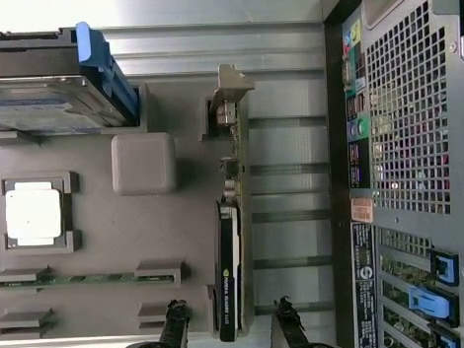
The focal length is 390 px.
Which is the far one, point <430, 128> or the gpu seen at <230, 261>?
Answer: The gpu seen at <230, 261>
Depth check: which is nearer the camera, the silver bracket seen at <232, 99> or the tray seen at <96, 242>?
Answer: The silver bracket
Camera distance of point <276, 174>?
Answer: 0.332 m
